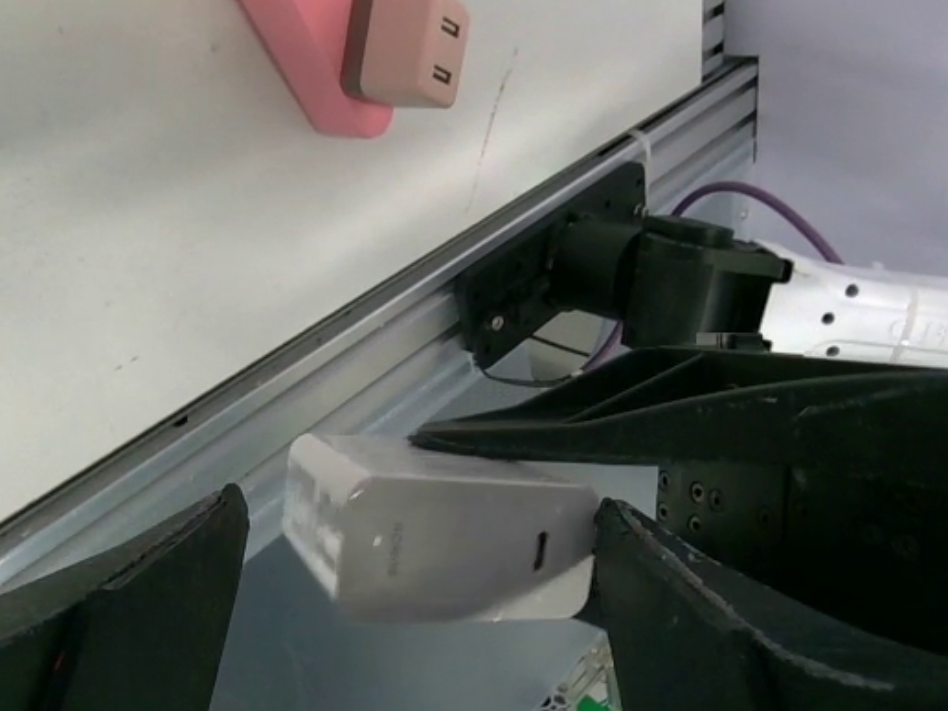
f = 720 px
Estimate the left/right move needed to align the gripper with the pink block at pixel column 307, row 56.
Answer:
2.2 in left.
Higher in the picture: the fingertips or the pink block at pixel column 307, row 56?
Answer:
The pink block at pixel column 307, row 56.
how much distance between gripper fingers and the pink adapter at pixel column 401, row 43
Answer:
8.6 in.
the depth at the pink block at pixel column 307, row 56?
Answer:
11.7 in.
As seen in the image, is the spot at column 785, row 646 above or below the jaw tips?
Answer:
Below.
